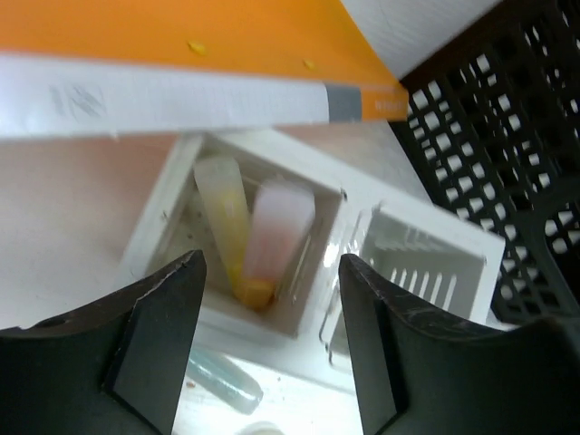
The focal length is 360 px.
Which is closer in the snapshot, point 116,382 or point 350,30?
point 116,382

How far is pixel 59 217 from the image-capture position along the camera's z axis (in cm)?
26.0

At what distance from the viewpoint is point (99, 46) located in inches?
4.69

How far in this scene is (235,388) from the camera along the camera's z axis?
0.284m

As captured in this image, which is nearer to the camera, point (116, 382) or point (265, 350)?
point (116, 382)

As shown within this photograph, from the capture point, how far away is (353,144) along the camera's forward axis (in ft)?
1.083

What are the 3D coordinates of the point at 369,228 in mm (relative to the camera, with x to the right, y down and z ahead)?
(44, 4, 182)

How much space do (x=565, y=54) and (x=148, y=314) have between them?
244 mm

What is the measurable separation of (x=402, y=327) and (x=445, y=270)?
0.169 meters

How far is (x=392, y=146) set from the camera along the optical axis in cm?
34.1

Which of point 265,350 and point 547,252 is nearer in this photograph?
point 265,350

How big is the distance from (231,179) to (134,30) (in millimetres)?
71

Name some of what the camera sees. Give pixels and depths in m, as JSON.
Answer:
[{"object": "organizer", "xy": [426, 263], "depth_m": 0.242}, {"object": "yellow highlighter", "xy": [222, 213], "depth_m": 0.176}, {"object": "pink highlighter", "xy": [282, 231], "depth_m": 0.181}]

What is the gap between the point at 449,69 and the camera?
10.07 inches

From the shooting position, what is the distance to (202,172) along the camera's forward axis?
0.161m

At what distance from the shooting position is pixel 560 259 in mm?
364

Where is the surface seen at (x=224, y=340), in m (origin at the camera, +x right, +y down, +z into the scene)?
(-0.026, 0.054, 0.160)

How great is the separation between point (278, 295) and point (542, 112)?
197mm
